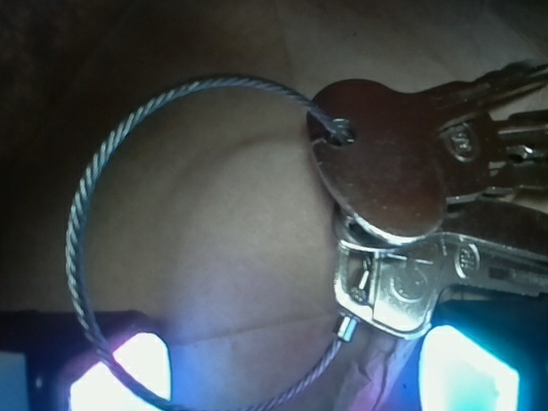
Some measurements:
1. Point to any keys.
x=451, y=221
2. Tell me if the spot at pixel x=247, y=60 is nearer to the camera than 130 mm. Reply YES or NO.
YES.
